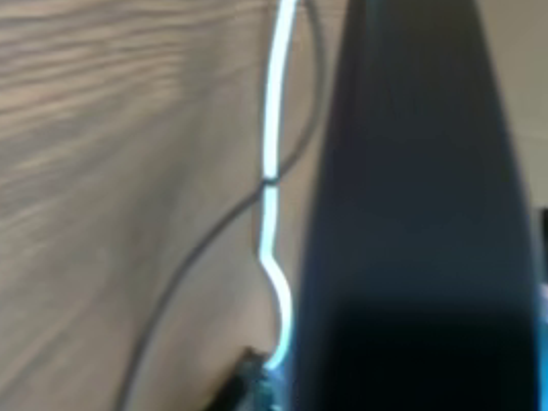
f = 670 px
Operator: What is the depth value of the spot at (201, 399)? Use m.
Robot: 0.582 m.
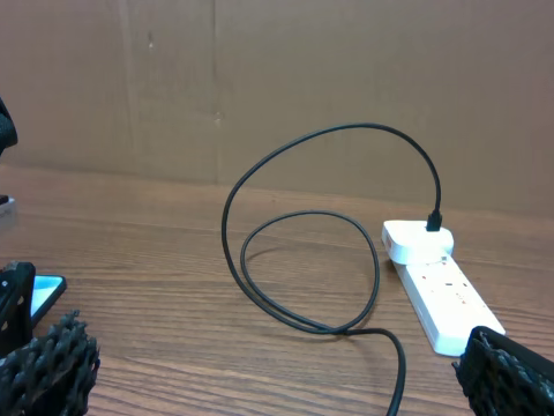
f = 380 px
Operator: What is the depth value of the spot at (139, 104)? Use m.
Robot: 0.608 m.
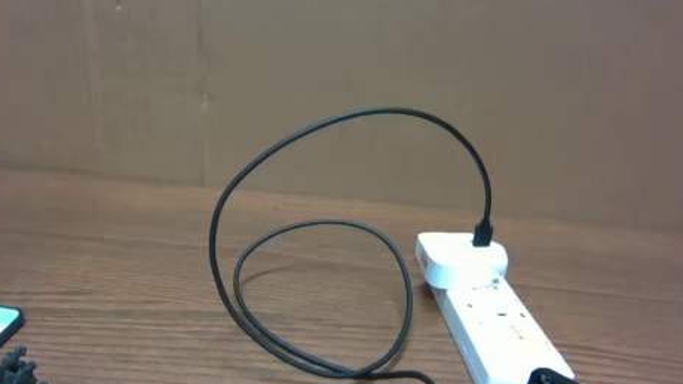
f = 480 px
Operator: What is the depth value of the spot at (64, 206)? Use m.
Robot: 0.534 m.
